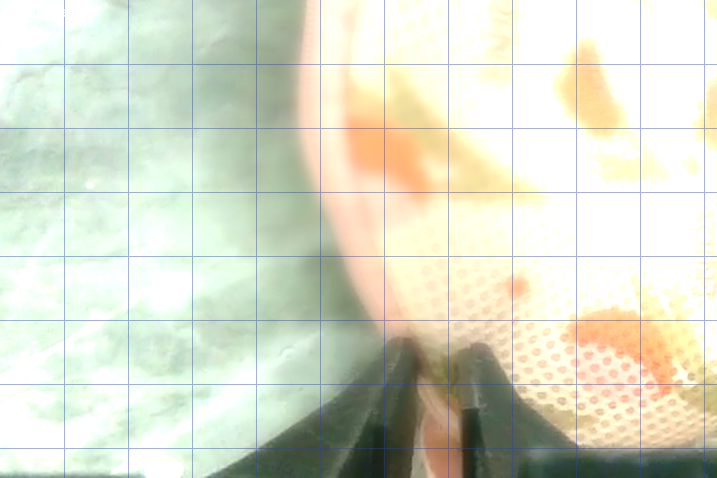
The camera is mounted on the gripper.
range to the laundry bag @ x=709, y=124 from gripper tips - 0.085m
